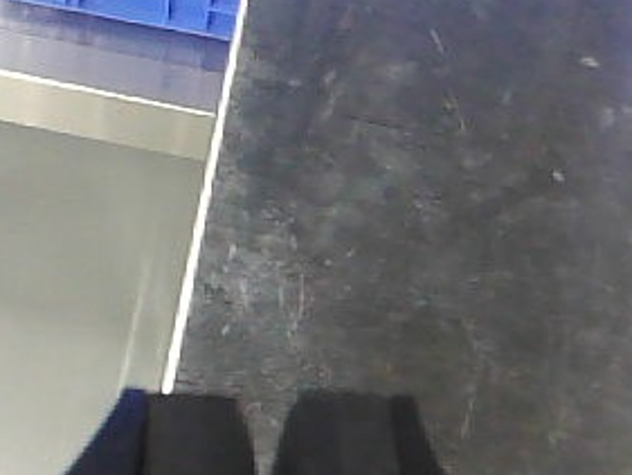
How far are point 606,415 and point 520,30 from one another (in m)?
0.112

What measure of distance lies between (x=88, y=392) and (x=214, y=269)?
0.898 meters

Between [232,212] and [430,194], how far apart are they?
0.158ft

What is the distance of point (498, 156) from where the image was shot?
281mm

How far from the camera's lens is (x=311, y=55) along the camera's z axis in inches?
11.47

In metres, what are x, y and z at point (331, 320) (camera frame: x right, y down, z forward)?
(0.003, 0.018, 0.248)

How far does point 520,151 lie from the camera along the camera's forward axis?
0.283 m

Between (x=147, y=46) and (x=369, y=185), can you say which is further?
(x=147, y=46)

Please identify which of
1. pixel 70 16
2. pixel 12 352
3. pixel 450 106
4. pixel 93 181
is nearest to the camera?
pixel 450 106

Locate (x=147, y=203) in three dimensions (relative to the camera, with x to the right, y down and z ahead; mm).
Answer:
(-188, -39, 1239)

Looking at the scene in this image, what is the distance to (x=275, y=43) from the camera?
0.292m

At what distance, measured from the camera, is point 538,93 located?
0.967 feet

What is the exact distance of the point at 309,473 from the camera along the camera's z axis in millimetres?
101

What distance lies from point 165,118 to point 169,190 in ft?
1.575

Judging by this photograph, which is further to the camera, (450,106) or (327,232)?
(450,106)

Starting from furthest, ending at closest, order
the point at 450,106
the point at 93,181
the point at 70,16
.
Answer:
the point at 93,181, the point at 70,16, the point at 450,106

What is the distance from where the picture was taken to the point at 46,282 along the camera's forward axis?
116.7cm

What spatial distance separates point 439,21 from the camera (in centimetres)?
30.5

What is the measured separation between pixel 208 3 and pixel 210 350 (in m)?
0.585

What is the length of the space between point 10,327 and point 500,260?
3.095 ft

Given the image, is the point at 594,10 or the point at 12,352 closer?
the point at 594,10

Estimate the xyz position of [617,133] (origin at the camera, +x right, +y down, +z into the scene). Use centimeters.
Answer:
(7.6, -2.6, 29.1)

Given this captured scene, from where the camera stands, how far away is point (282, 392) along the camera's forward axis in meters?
0.236
